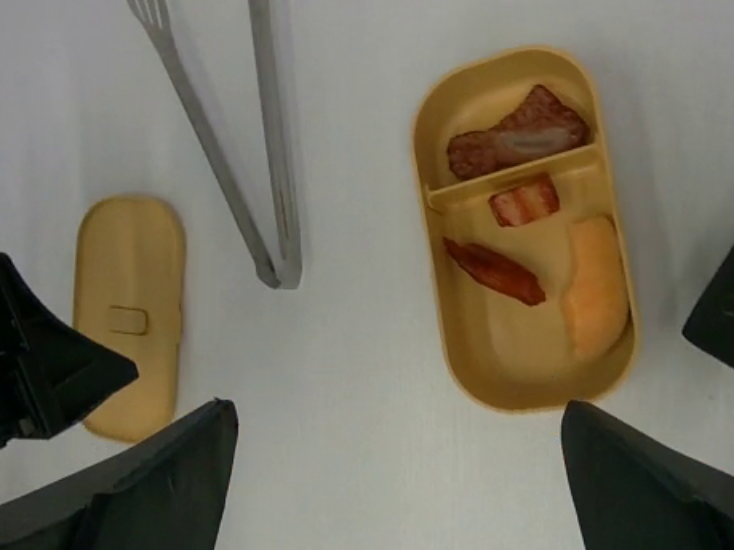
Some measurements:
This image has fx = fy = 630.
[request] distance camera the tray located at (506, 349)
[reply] 36.7 centimetres
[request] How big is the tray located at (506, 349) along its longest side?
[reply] 19.0 centimetres
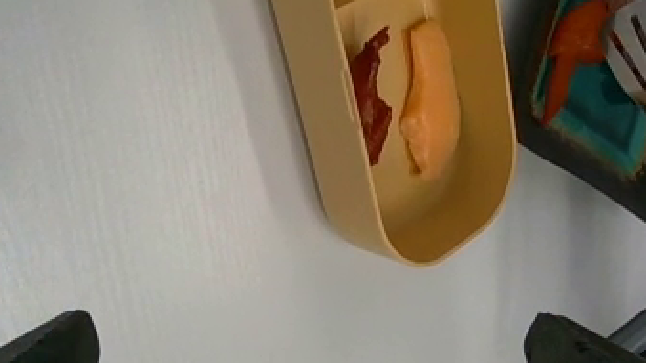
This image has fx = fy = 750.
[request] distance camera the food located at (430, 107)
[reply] 37.2 centimetres
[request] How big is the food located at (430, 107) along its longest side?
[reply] 7.8 centimetres
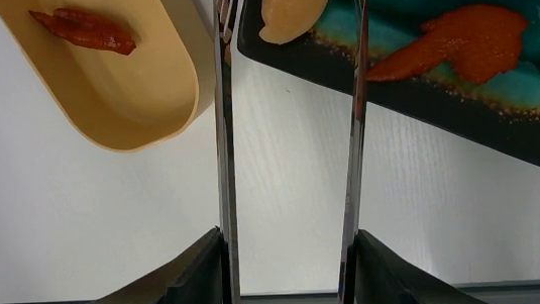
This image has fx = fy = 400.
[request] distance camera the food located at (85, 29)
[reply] 24.4 centimetres
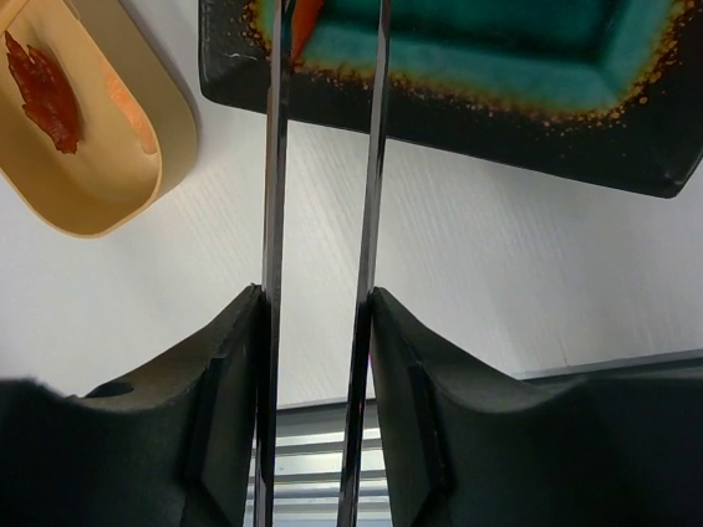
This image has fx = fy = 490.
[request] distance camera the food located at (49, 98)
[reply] 25.9 centimetres
